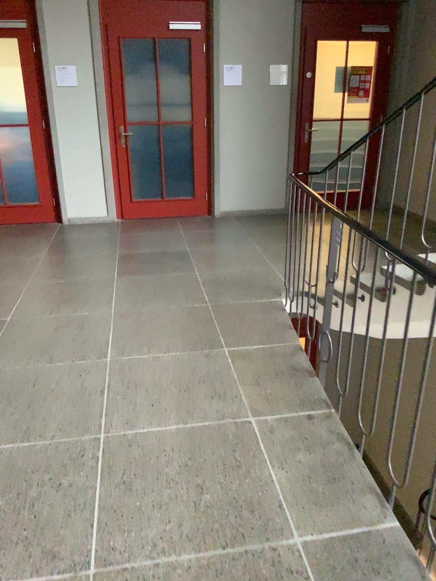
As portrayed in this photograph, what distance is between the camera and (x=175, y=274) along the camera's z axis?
4.08 m

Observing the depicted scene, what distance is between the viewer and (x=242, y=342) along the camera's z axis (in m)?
2.97

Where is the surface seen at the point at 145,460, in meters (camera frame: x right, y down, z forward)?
(-0.30, 0.74, 2.01)

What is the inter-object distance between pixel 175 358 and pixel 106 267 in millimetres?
1711

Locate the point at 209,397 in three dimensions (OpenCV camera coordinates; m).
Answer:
(-0.04, 0.57, 2.44)

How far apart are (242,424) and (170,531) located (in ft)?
2.15

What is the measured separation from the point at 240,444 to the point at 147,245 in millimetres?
3085

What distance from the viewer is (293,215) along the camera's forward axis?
3162mm

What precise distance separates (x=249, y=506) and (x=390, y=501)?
1.70 feet

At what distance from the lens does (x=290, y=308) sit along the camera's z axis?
323 cm

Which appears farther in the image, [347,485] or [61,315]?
[61,315]

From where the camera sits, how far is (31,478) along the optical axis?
191 centimetres

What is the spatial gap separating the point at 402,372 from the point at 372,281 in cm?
45

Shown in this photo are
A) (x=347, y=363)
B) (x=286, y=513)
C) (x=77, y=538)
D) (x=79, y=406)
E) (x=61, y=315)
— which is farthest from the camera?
(x=61, y=315)

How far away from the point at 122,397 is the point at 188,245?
2.65m

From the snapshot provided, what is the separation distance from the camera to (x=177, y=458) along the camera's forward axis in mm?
2027

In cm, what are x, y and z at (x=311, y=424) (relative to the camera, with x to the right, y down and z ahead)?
(44, 65, 223)

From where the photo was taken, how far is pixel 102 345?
293 centimetres

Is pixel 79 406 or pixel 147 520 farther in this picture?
pixel 79 406

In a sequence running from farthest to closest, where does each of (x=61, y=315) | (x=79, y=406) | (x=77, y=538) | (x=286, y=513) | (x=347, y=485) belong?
(x=61, y=315) → (x=79, y=406) → (x=347, y=485) → (x=286, y=513) → (x=77, y=538)

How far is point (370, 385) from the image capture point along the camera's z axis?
6.29ft

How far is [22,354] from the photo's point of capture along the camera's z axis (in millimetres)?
2836

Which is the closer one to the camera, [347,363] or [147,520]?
[147,520]
